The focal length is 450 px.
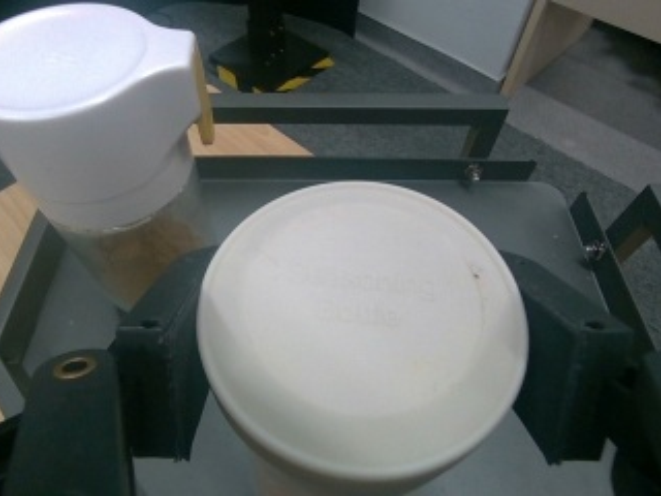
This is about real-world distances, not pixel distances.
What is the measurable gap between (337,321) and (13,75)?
0.384 ft

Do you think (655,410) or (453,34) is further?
(453,34)

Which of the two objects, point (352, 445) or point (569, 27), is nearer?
point (352, 445)

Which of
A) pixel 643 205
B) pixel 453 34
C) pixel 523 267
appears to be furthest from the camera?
pixel 453 34

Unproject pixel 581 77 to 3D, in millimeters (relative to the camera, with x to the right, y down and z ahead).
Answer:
(931, -634, 1711)

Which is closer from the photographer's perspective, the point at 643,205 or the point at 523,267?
the point at 523,267

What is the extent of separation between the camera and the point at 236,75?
155.8 cm

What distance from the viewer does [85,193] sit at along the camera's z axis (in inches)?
5.46

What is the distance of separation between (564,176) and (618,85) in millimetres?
573

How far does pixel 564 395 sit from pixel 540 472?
0.596 ft

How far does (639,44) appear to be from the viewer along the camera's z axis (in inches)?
72.38

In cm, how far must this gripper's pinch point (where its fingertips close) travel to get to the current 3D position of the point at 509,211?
19.8

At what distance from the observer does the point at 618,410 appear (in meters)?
0.074

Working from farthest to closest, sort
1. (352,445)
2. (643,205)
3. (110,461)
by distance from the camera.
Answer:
(643,205) > (352,445) > (110,461)

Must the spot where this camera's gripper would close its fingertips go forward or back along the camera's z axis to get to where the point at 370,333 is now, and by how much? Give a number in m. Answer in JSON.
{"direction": "back", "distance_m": 0.031}

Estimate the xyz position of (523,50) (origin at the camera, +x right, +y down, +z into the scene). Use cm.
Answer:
(62.4, -64.0, 148.4)

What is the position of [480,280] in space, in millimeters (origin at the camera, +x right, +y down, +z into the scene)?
(29, 6, 89)

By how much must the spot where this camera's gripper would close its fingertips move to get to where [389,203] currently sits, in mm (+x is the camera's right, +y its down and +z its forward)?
(10, -17, -10)

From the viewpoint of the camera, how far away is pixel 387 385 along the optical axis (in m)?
0.076

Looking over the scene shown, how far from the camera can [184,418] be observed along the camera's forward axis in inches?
3.01

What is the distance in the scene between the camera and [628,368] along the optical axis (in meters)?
0.075

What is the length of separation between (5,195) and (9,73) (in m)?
0.472

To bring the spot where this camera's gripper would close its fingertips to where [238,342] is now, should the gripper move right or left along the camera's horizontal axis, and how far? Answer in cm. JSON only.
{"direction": "left", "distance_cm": 2.0}

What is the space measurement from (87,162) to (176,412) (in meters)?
0.090

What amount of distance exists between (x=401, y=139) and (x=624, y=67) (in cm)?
98.5

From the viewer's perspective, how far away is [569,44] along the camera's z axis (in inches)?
70.80

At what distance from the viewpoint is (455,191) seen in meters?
0.285
